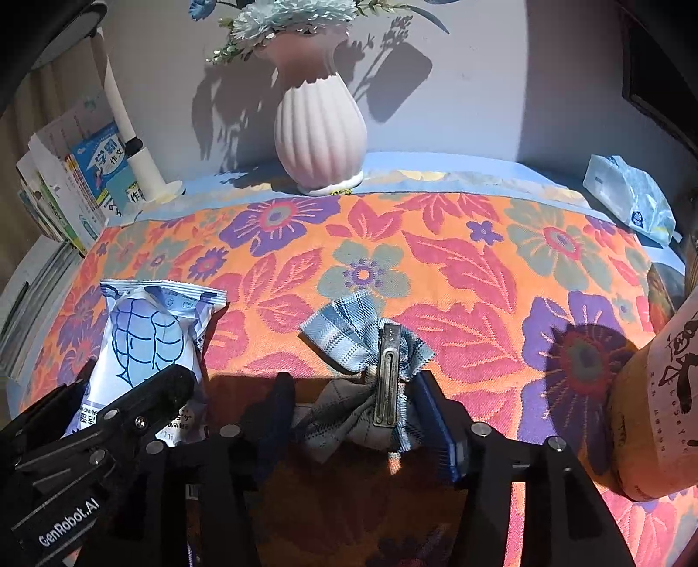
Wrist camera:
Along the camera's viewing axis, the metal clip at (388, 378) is 11.4 cm out.
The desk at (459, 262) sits 16.6 cm from the camera.
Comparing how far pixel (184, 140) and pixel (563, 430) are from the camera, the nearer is pixel (563, 430).
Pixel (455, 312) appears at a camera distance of 14.4 cm.
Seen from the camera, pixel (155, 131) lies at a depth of 31.6 cm.
